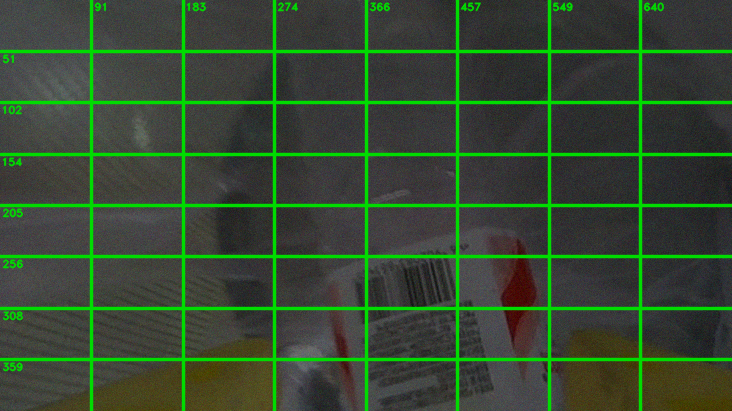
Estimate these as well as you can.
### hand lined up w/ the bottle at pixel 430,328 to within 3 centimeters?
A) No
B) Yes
A

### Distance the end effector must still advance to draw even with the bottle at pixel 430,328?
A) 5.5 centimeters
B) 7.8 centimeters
A

